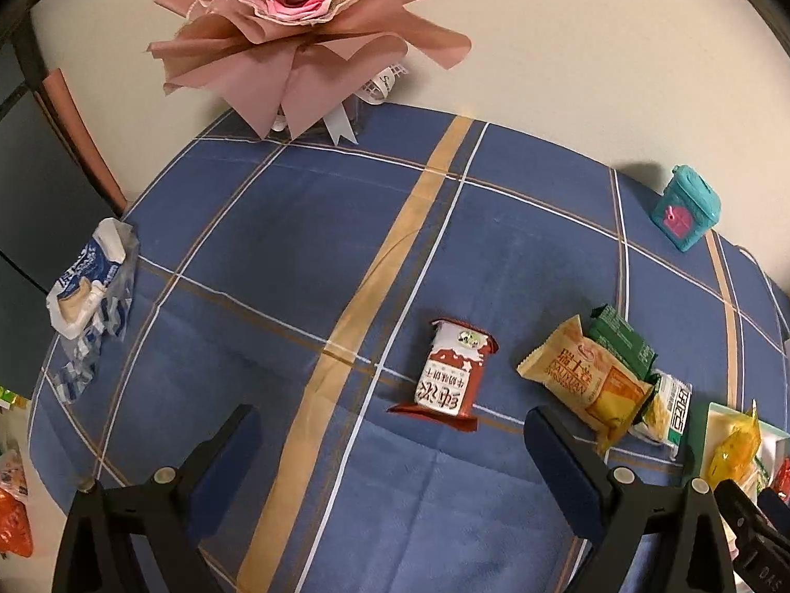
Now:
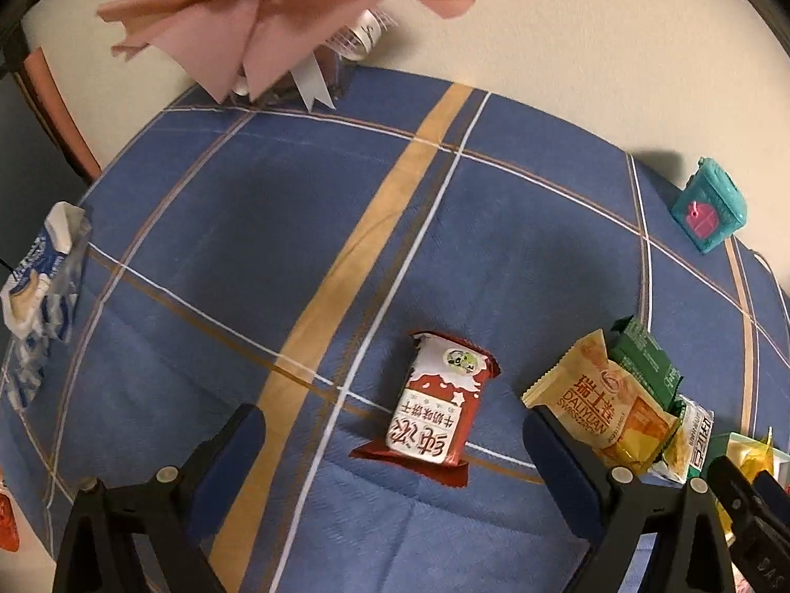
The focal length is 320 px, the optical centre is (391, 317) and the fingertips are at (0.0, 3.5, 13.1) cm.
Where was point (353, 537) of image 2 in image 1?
[388, 485]
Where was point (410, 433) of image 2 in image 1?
[432, 392]
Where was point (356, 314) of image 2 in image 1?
[387, 310]
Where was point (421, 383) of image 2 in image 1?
[439, 355]
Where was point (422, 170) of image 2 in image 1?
[433, 195]
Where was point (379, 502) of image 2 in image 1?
[408, 453]
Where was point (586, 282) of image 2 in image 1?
[569, 278]
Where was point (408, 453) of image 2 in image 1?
[431, 407]
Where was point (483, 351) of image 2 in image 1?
[485, 332]
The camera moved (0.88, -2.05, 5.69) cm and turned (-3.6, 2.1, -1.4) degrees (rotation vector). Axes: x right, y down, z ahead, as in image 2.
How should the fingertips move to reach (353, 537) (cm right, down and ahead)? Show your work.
Same point in image 1: (388, 485)
Lens distortion: too large to triangulate
Depth ≈ 14.5 cm
Right of the camera ≈ -2.1 cm
Down from the camera ≈ 12.1 cm
Offset = (right, down, depth) - fingertips = (-2.1, 12.1, 14.5) - (0.0, 3.5, 13.1) = (-2.1, 8.6, 1.4) cm
Would the fingertips close on that exact spot? no
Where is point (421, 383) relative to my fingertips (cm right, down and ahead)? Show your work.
Same point in image 1: (439, 355)
Lens distortion: small
Corrected for the turn = (439, 355) rotated by (3.6, -2.1, 1.4) degrees = (426, 336)
Disparity in y = 336 - 383 = -47 px
Pixels from centre = 336 - 317 = 19 px
Depth = (focal length * move down - pixels from centre * move ahead) / disparity = (320 * (-2.05) - 19 * 5.69) / (-47) = (-656 - 108.11) / (-47) = -764.11 / (-47) = 16.3 cm
Right of the camera = (x - centre x) * depth / focal length = (421 - 391) * 16.3 / 320 = 1.5 cm
Down from the camera = (y - centre y) * depth / focal length = (383 - 317) * 16.3 / 320 = 3.4 cm
Offset = (right, down, depth) - fingertips = (1.5, 3.4, 16.3) - (0.0, 3.5, 13.1) = (1.5, -0.1, 3.2) cm
Would the fingertips close on that exact spot? no
